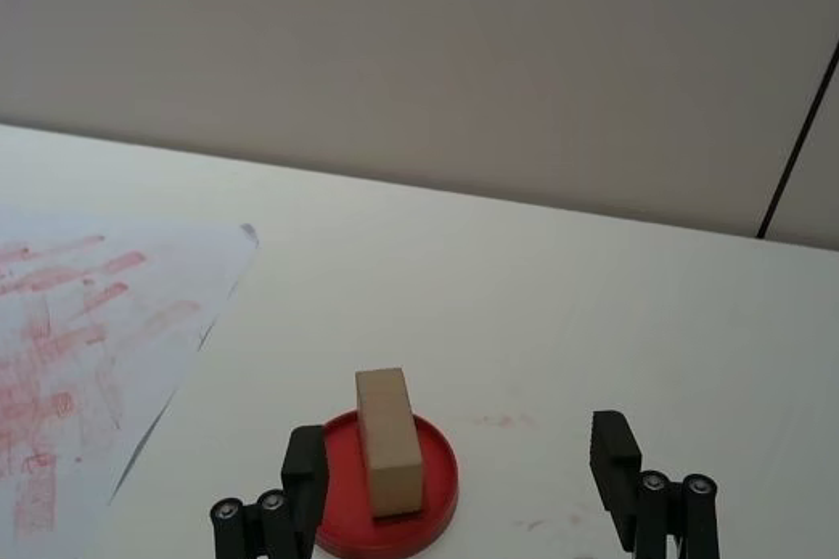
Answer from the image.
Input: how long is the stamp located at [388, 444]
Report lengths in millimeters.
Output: About 55 mm
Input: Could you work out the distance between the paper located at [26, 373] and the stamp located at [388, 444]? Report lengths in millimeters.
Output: About 178 mm
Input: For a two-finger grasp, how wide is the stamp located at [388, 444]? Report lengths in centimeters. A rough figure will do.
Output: About 2 cm
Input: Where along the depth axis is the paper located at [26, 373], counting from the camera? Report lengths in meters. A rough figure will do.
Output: About 0.28 m
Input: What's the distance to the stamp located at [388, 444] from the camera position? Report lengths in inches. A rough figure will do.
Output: About 9 in
